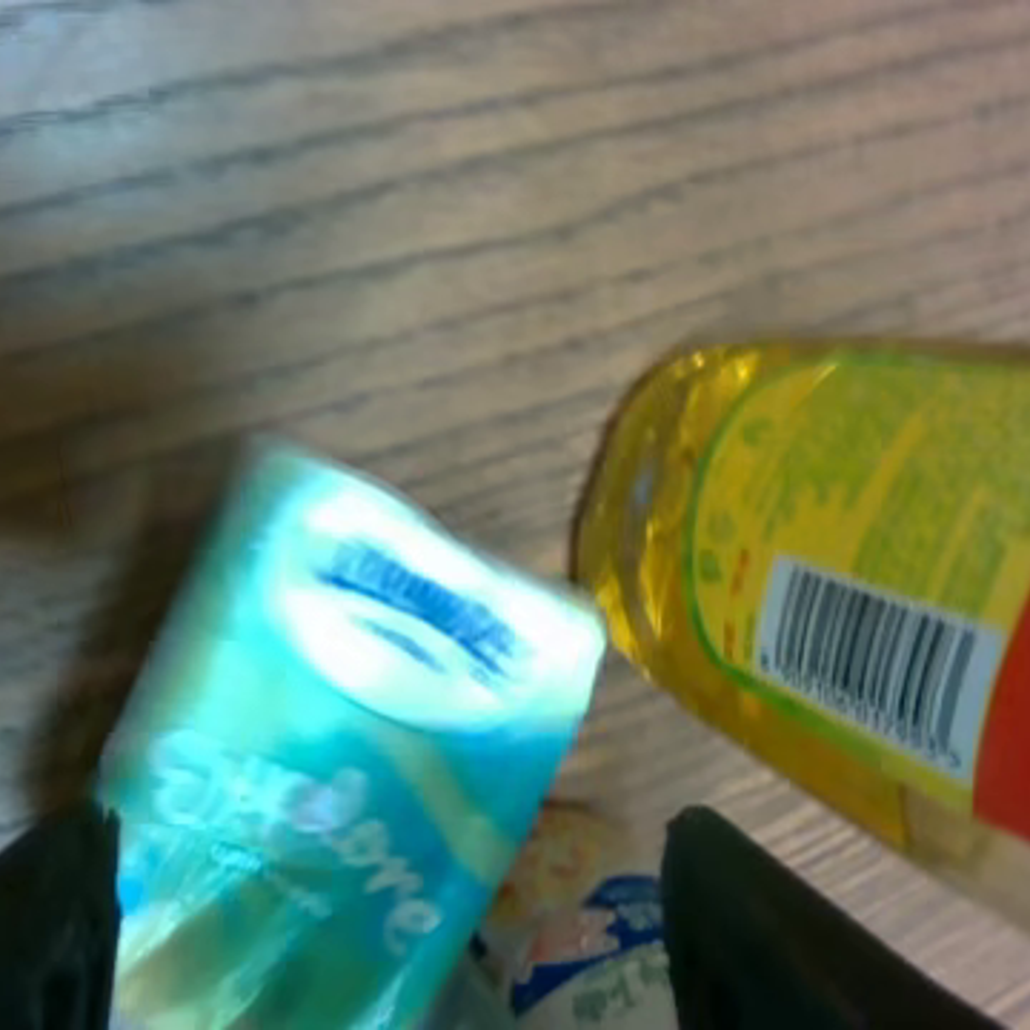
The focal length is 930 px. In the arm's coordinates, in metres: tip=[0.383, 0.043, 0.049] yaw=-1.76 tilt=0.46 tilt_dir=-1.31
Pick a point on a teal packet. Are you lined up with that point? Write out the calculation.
Teal packet: pixel (344, 739)
Spot straight below the gripper: (335, 747)
Gap right in the image ≈ 0.002 m
Gap up in the image ≈ 0.000 m
Image right, in the arm's axes = (cos(yaw), sin(yaw)) = (cos(-1.76), sin(-1.76)) = (-0.188, -0.982)
Image up, in the arm's axes = (-sin(yaw), cos(yaw)) = (0.982, -0.188)
Move = gap right * image right + gap up * image up = 0.002 * (-0.188, -0.982) + 0.000 * (0.982, -0.188) = (0.000, -0.002) m
Goal = tip + move = (0.383, 0.043) + (0.000, -0.002) = (0.383, 0.041) m
Length of the move = sqrt(0.000^2 + (-0.002)^2) = 0.002 m
Lined up (within 0.02 m)? 0.002 < 0.02, so yes
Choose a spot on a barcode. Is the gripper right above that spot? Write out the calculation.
Barcode: pixel (871, 653)
Spot straight below the gripper: (335, 747)
Gap right in the image ≈ 0.053 m
Gap up in the image ≈ 0.016 m
Image right, in the arm's axes = (cos(yaw), sin(yaw)) = (cos(-1.76), sin(-1.76)) = (-0.188, -0.982)
Image up, in the arm's axes = (-sin(yaw), cos(yaw)) = (0.982, -0.188)
Move = gap right * image right + gap up * image up = 0.053 * (-0.188, -0.982) + 0.016 * (0.982, -0.188) = (0.006, -0.055) m
Goal = tip + move = (0.383, 0.043) + (0.006, -0.055) = (0.389, -0.012) m
Length of the move = sqrt(0.006^2 + (-0.055)^2) = 0.055 m
Lined up (within 0.02 m)? 0.055 >= 0.02, so no
